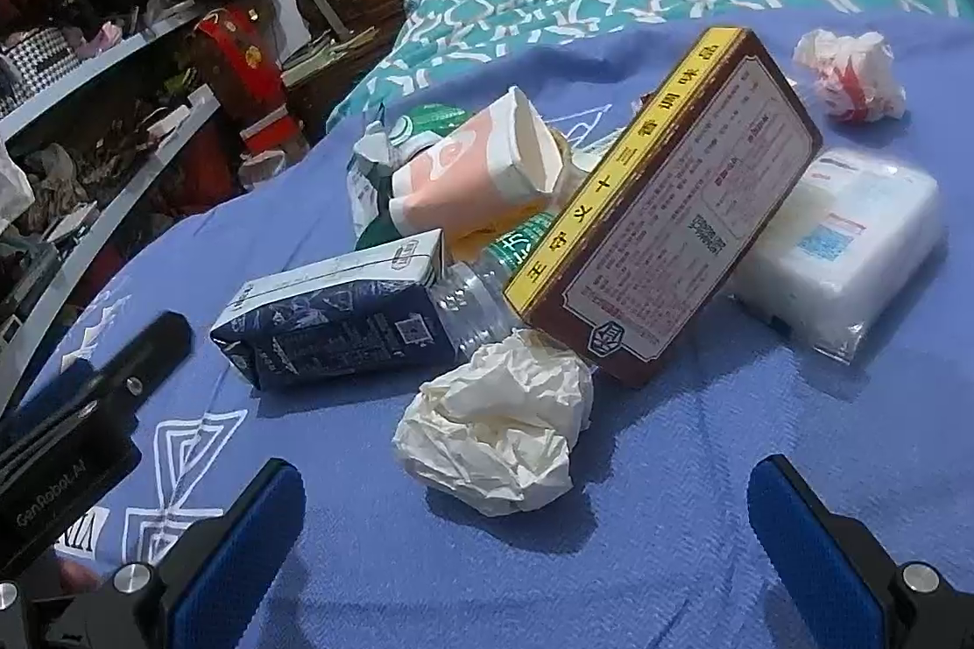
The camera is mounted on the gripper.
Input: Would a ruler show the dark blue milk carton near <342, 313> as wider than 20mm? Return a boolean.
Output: True
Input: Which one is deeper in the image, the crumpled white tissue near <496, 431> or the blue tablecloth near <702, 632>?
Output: The crumpled white tissue
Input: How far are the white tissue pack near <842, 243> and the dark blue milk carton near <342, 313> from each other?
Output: About 201mm
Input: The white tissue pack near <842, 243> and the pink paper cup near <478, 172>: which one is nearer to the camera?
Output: The white tissue pack
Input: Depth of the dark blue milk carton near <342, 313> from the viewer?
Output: About 222mm
